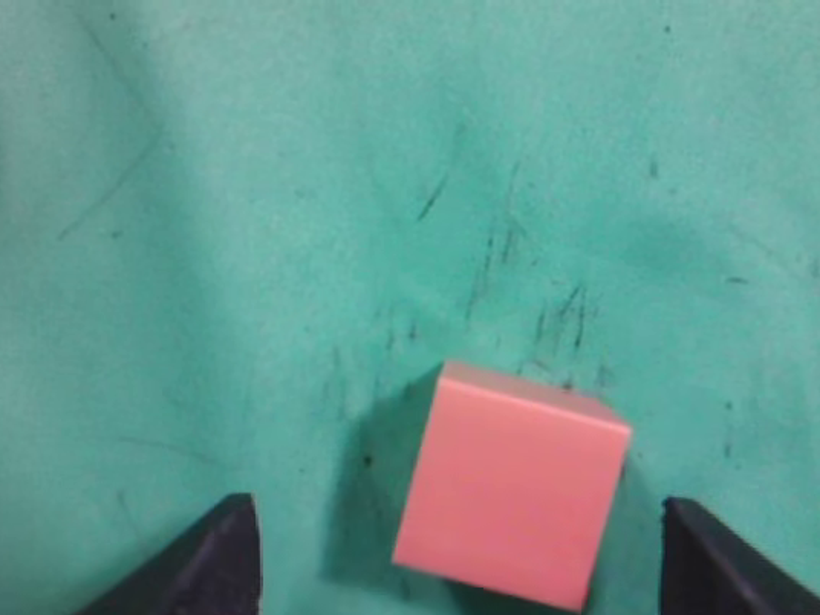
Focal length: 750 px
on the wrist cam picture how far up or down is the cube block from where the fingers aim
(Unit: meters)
0.003m up
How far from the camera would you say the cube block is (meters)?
0.119m
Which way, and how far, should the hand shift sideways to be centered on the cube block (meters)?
0.009m right
